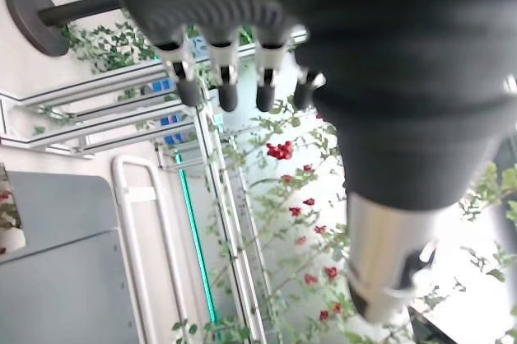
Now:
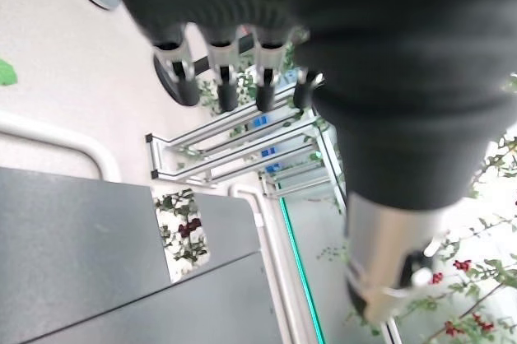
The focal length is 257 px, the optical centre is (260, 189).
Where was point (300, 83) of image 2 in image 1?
on the gripper
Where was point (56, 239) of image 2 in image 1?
out of view
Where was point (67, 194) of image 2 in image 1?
out of view
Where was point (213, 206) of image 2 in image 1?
[36, 187]
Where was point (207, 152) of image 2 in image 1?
[80, 117]
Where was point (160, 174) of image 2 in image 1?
[4, 140]
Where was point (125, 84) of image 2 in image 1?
out of view
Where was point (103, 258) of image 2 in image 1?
out of view
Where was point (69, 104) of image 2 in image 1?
out of view
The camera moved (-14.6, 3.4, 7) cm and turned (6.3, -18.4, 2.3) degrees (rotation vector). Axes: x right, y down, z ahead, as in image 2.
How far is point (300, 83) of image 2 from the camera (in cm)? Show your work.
Match in image 1: it moves with the camera, so can't triangulate
Estimated depth ≈ 13.9 cm
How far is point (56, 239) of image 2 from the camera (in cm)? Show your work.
Match in image 1: out of view, so can't triangulate
Estimated depth ≈ 23.0 cm
